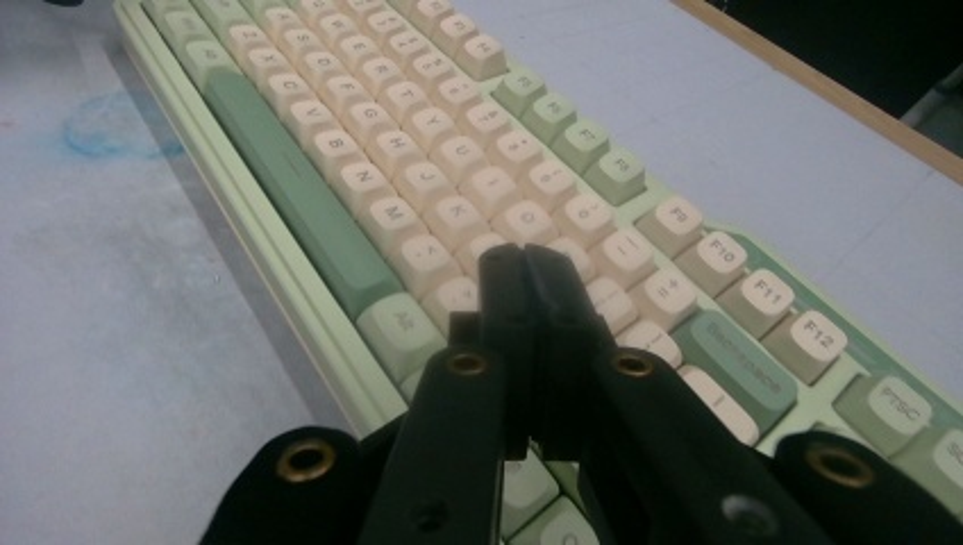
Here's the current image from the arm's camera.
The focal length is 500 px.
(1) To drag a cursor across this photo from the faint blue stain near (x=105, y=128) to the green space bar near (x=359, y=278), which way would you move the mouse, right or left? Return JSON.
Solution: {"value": "right"}
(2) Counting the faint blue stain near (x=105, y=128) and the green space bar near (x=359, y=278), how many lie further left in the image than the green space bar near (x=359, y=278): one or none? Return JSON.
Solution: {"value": "one"}
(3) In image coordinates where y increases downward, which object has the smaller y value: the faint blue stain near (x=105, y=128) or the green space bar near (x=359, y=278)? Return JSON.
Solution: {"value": "the faint blue stain"}
